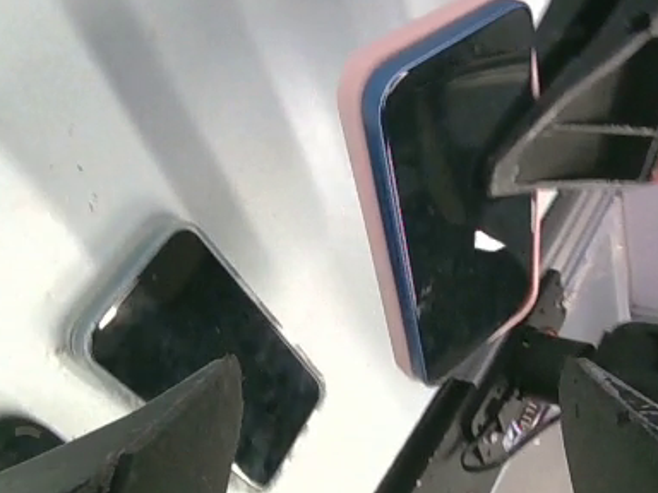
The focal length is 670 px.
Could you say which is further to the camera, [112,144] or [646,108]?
[112,144]

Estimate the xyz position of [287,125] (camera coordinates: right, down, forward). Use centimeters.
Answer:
(-2.1, -6.2, 35.6)

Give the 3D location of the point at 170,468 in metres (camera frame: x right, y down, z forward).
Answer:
(-0.025, 0.035, 0.106)

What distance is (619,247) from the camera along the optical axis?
0.813m

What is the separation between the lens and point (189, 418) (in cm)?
11.5

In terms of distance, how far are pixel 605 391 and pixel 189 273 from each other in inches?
8.82

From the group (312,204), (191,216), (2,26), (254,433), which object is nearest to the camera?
(2,26)

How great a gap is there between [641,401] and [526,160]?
149mm

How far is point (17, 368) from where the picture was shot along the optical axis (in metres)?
0.263

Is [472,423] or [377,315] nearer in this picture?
[377,315]

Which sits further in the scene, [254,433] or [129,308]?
[254,433]

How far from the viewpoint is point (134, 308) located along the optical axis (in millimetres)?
286

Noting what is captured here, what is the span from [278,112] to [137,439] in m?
0.270

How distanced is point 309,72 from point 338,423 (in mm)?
211

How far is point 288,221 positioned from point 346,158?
5.8 cm

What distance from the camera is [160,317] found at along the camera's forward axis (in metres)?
0.296

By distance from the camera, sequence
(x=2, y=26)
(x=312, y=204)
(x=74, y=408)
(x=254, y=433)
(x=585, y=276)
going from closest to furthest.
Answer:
(x=2, y=26) → (x=74, y=408) → (x=254, y=433) → (x=312, y=204) → (x=585, y=276)

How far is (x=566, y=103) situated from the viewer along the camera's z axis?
0.238m

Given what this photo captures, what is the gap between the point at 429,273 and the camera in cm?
24.2

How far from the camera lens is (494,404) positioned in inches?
22.23

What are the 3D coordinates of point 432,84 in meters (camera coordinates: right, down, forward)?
(0.031, -0.049, 0.203)

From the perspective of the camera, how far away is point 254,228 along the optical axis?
13.64 inches

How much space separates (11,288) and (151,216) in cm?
6.5
